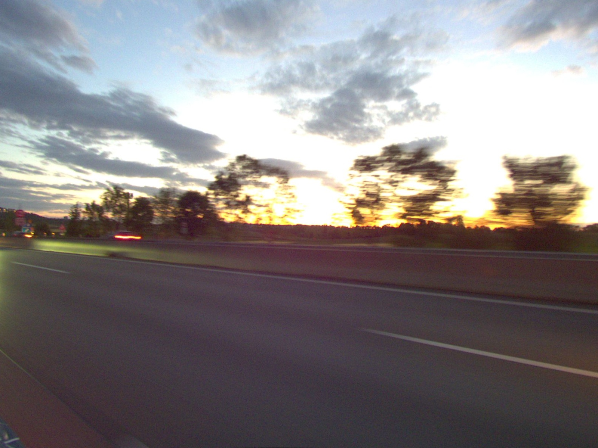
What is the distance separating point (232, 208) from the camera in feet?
168

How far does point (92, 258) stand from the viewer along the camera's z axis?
18.9 metres

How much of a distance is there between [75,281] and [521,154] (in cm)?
2967

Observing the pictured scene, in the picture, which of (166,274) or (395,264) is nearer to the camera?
(395,264)

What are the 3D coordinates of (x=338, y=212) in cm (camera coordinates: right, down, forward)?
(407, -120, 3874)

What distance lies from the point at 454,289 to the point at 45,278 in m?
11.5

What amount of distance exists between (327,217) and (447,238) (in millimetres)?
12196

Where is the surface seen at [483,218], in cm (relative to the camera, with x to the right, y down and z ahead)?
(1402, -38, 2929)

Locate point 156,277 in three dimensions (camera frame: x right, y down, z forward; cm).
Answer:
(-434, 159, 1113)

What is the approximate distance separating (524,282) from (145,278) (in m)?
9.71

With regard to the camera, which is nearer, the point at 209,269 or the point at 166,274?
the point at 166,274

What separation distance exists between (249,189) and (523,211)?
26.1 m

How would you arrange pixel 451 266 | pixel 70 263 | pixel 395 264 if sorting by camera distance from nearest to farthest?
pixel 451 266 < pixel 395 264 < pixel 70 263

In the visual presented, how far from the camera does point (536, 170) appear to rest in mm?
27206

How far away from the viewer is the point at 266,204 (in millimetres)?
41930

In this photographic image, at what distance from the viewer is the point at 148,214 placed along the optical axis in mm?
59045

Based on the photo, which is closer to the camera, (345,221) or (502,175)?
(502,175)

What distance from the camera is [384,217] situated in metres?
34.5

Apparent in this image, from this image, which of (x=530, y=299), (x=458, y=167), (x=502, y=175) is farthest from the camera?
(x=458, y=167)

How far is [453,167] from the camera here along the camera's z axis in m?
31.9

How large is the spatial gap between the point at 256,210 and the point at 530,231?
2650cm

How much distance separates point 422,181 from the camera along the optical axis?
32247mm

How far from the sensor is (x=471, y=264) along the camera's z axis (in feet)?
28.6
